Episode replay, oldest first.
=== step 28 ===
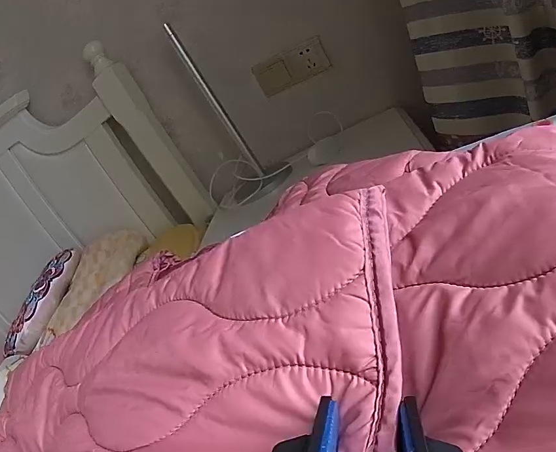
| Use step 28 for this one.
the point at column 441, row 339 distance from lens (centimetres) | 11 |
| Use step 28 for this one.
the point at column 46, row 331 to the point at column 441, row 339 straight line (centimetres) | 103 |
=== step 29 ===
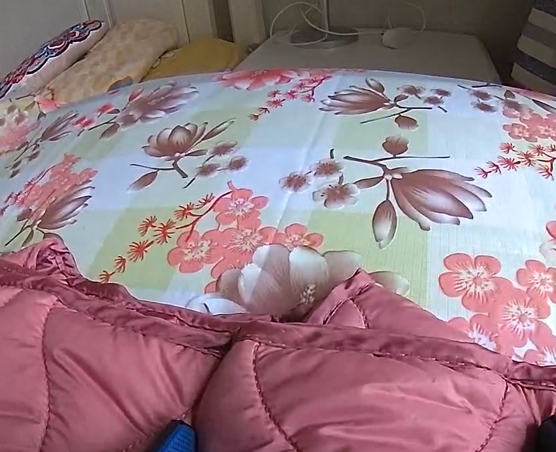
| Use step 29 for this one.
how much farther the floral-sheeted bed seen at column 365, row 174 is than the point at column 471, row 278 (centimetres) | 6 |
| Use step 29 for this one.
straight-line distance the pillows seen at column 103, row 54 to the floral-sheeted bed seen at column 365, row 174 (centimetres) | 91 |
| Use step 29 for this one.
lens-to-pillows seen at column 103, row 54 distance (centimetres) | 87 |
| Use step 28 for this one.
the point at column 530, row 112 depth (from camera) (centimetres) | 47 |
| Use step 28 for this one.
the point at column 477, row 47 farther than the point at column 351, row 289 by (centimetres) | 42 |
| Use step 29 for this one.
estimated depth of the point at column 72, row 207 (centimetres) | 26 |
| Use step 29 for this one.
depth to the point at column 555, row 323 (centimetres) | 14 |
